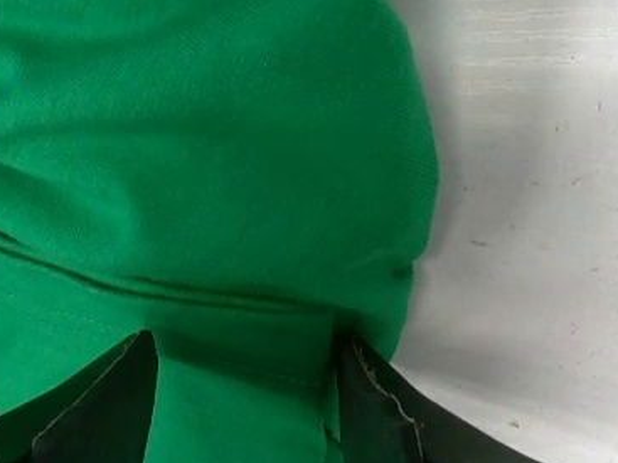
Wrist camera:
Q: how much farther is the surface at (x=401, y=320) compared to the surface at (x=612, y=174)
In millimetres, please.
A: 24 mm.
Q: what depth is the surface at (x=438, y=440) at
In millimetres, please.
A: 89 mm.
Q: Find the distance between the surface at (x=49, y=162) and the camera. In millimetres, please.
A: 120 mm.
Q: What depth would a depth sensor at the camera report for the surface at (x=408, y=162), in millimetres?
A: 118 mm.
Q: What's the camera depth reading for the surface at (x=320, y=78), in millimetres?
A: 110 mm.
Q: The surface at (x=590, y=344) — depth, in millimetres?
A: 133 mm.
